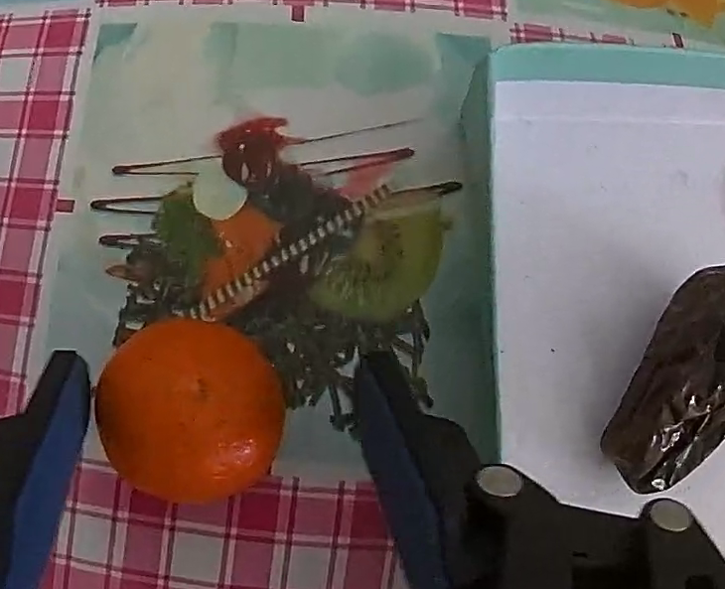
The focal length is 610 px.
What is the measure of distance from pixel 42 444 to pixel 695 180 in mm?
176

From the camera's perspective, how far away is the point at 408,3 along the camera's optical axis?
163mm

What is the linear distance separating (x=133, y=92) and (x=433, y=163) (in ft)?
0.278

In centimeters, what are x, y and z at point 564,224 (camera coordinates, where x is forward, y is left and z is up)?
(15.3, -5.3, 1.6)

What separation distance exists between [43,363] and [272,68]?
3.95 inches

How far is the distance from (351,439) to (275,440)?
0.084 ft

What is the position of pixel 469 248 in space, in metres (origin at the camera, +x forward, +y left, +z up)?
(0.156, -0.028, 0.011)

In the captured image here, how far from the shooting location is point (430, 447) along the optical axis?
94mm

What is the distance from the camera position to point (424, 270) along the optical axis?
154 millimetres

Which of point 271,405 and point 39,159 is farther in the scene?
point 39,159

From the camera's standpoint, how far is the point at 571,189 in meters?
0.155

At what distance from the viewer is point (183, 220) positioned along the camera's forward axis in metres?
0.150

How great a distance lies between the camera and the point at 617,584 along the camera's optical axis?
0.252ft

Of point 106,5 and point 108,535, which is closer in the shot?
point 108,535

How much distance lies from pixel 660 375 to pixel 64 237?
151mm

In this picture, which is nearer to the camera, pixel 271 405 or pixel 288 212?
pixel 271 405

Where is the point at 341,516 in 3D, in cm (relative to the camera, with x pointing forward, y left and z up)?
(13.9, 0.3, -5.3)

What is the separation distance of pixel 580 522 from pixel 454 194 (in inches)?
3.77

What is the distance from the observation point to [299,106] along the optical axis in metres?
0.157

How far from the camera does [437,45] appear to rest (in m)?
0.162

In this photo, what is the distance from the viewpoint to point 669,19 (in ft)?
0.566
